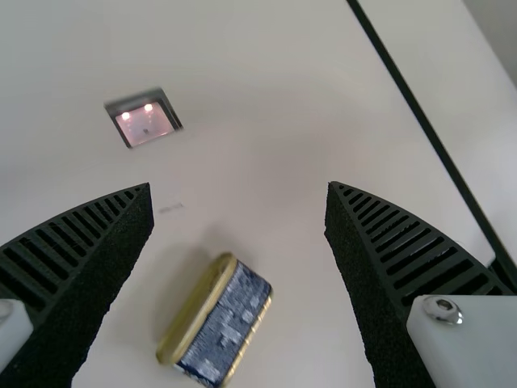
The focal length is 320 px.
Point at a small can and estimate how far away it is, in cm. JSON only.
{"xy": [205, 341], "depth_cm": 24.0}
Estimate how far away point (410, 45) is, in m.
0.527
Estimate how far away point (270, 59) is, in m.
0.408
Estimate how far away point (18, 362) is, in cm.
6.1
